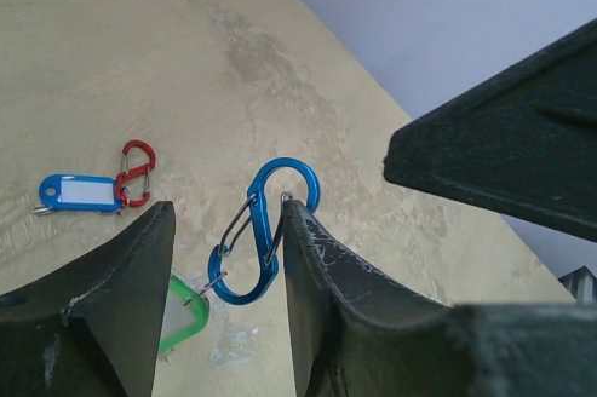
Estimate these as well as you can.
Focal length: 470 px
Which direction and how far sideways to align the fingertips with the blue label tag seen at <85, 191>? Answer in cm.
left 8.9 cm

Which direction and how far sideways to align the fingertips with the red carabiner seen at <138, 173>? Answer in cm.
left 6.4 cm

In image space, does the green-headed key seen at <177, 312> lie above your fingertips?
no

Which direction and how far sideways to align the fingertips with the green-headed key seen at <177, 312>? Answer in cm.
left 3.5 cm

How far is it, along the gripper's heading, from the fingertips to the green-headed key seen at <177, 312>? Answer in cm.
2.2 cm

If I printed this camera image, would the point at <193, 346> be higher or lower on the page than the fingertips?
lower

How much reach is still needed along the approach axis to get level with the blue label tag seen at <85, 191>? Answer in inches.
3.0 in

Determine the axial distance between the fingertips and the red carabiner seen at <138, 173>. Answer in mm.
100 mm

